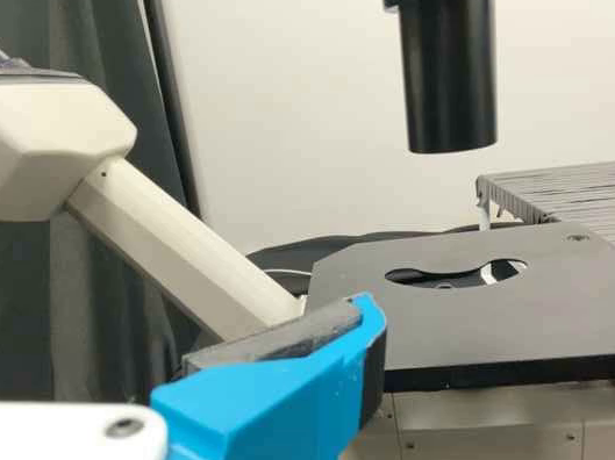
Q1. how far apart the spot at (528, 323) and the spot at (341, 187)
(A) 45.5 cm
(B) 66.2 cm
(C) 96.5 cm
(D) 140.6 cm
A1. C

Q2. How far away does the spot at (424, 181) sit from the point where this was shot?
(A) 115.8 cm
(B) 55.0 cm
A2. A

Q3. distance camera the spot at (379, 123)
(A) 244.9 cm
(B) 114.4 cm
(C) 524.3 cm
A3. B

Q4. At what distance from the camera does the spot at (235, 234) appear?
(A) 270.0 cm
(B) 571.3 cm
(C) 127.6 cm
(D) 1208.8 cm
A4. C

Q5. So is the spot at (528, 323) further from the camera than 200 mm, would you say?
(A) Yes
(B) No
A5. A

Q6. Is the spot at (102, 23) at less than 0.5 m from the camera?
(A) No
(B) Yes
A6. A

